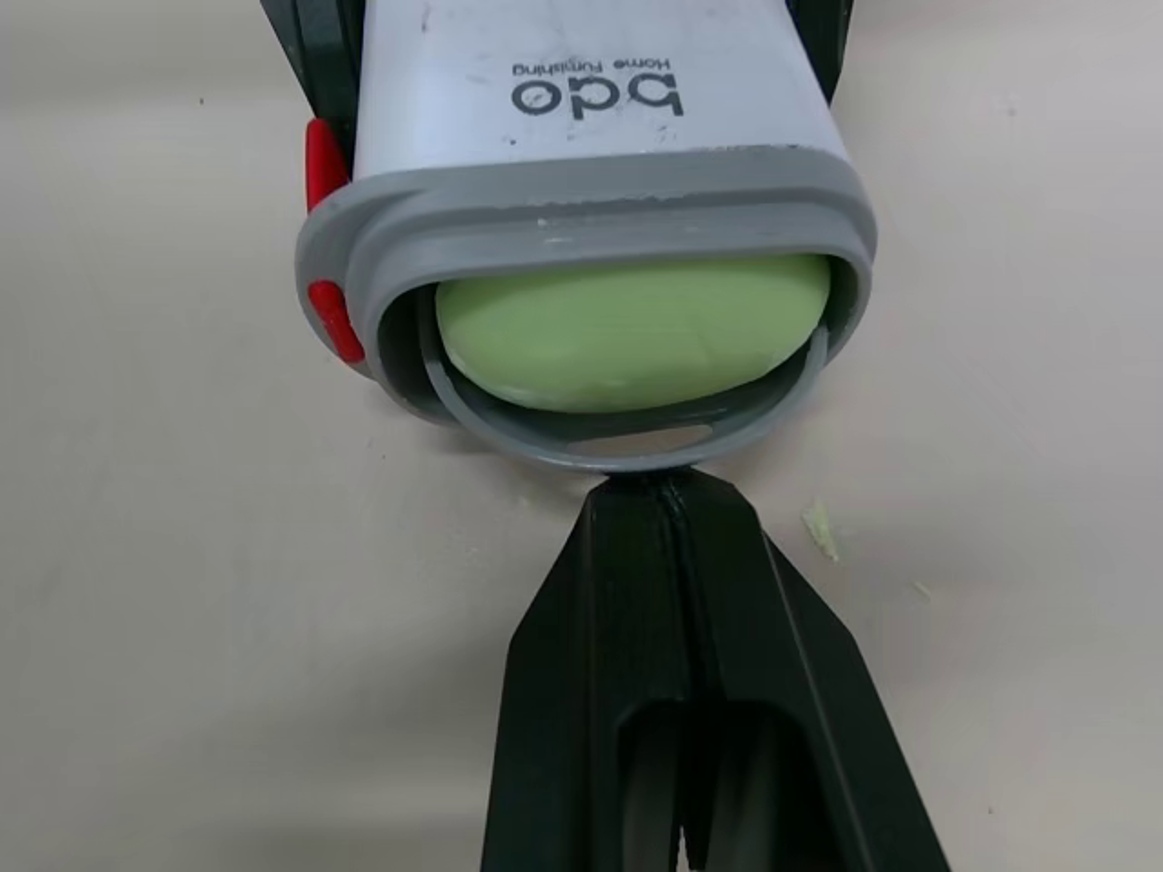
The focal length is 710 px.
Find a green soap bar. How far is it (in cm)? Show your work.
Pixel: (636, 335)
Endpoints: (446, 350), (816, 325)
Size in the image = sqrt((816 - 446)^2 + (350 - 325)^2) = 371 px
Physical size: about 4.5 cm
Distance = focal length * physical size / size in the image = 710 * 4.5 / 371 = 8.6 cm
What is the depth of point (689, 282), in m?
0.081
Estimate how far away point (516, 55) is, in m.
0.087
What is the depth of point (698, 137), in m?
0.079
